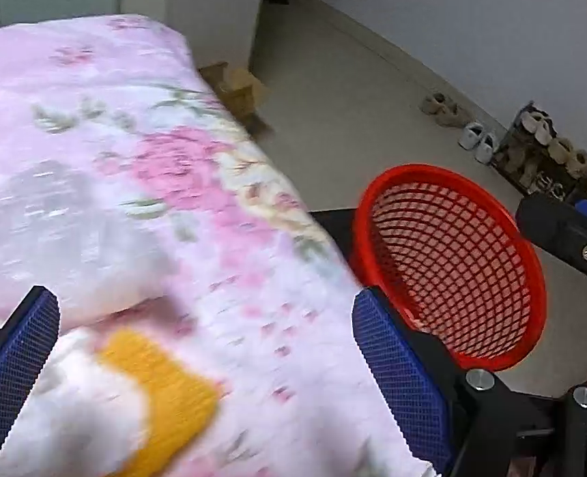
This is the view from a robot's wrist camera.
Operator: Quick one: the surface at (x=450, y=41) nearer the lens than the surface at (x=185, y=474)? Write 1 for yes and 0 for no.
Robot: 0
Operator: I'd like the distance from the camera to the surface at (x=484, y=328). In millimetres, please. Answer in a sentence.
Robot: The z-distance from the camera to the surface at (x=484, y=328) is 403 mm.
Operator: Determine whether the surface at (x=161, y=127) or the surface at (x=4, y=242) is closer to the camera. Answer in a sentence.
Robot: Between the surface at (x=4, y=242) and the surface at (x=161, y=127), the nearer to the camera turns out to be the surface at (x=4, y=242).
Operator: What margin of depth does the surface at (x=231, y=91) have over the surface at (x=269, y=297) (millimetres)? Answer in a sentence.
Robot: The extra depth of the surface at (x=231, y=91) over the surface at (x=269, y=297) is 849 mm.
